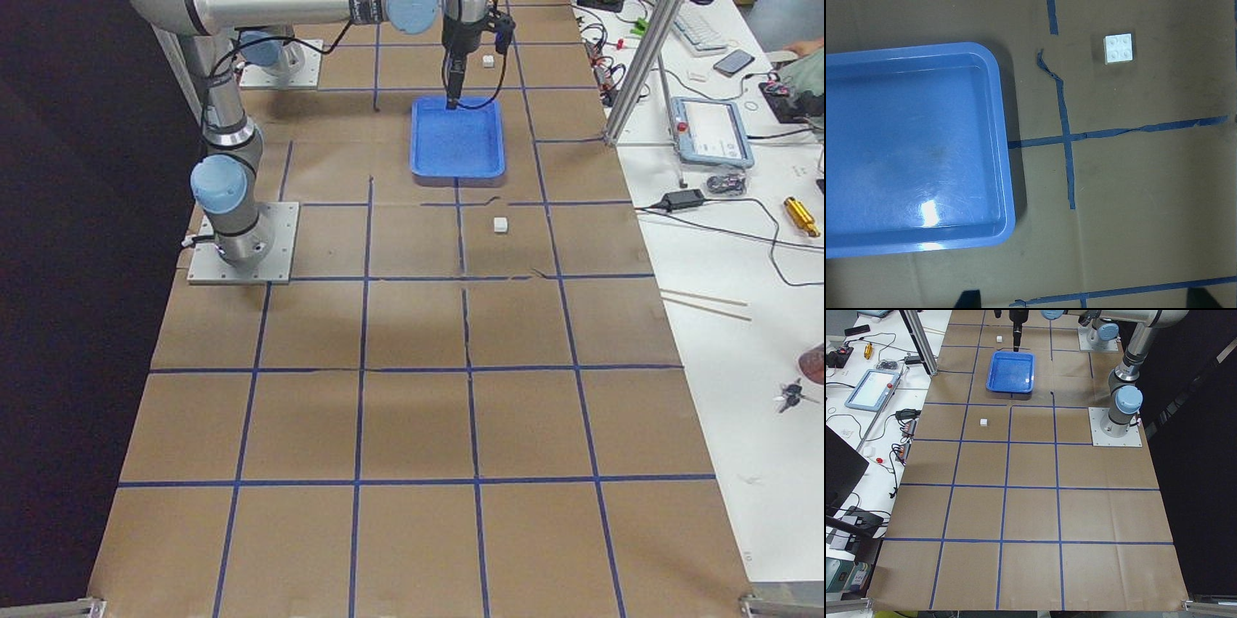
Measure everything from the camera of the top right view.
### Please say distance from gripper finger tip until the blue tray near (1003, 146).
29.9 cm

